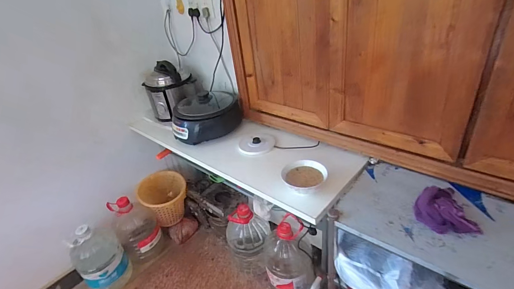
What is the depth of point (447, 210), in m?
0.74
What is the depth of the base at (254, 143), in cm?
121.6
